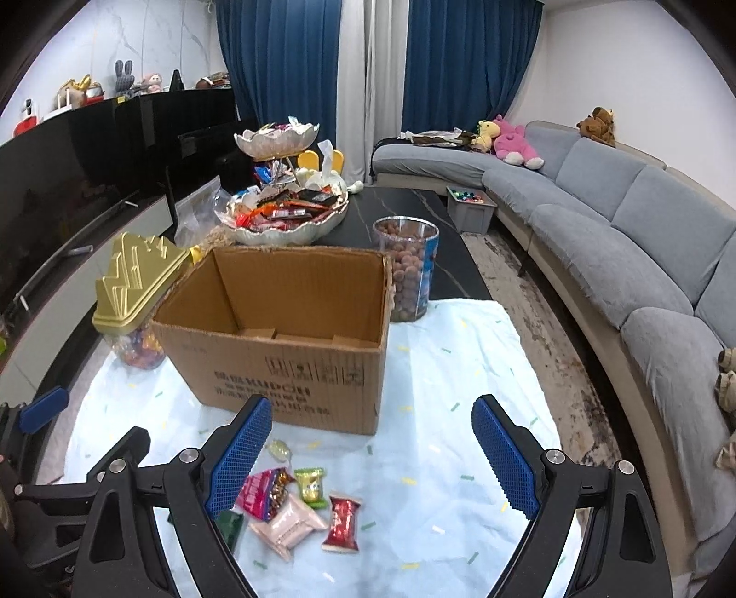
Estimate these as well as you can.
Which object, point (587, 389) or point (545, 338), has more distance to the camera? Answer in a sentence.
Point (545, 338) is the farther one.

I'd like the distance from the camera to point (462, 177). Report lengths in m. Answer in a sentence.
It's 1.655m away.

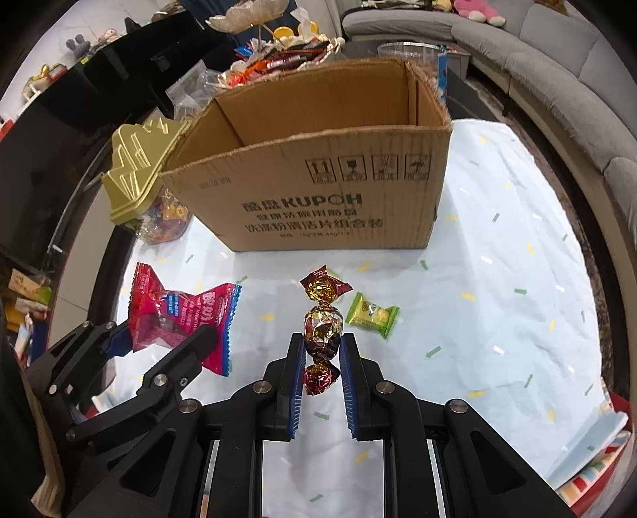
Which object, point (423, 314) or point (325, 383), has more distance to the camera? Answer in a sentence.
Point (423, 314) is the farther one.

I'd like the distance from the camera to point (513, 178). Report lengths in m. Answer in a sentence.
It's 0.245m away.

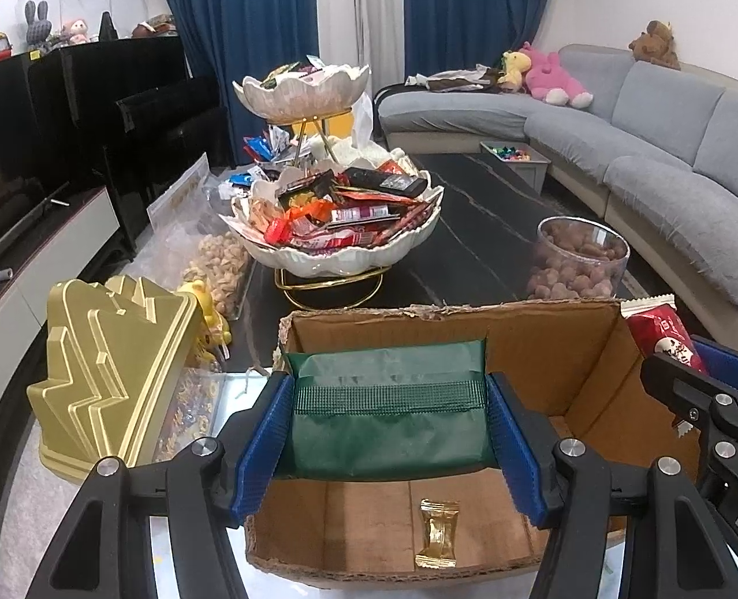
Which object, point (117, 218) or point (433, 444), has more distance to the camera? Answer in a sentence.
Point (117, 218) is the farther one.

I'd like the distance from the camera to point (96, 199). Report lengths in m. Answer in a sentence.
It's 1.115m away.

